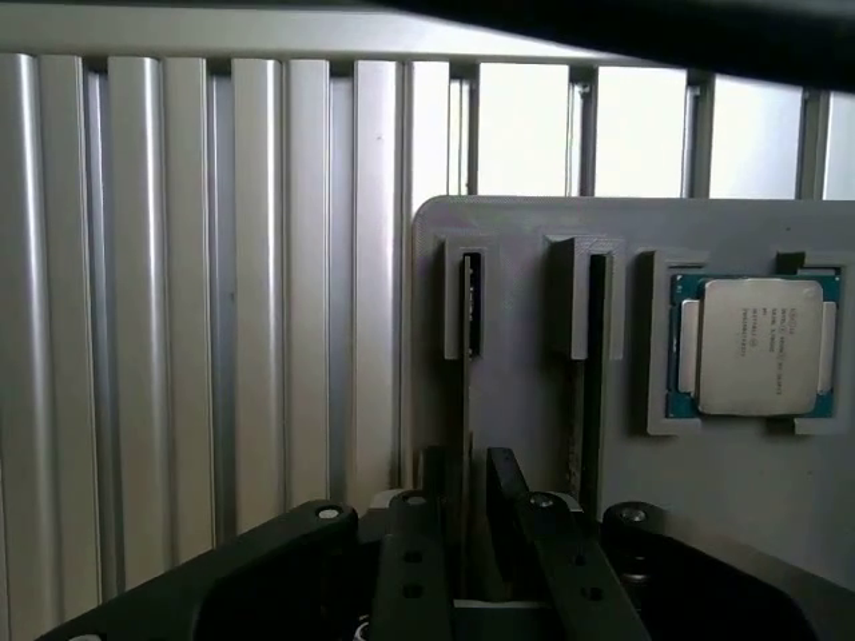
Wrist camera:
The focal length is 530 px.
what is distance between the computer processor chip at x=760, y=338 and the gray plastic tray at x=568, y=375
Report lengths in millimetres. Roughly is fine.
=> 58 mm
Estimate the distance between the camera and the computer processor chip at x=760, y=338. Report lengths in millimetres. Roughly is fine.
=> 159 mm
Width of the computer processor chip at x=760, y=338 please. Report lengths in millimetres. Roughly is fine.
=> 37 mm
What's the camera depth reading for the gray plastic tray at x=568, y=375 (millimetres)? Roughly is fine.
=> 173 mm
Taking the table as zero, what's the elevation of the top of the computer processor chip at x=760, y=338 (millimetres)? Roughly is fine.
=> 22 mm
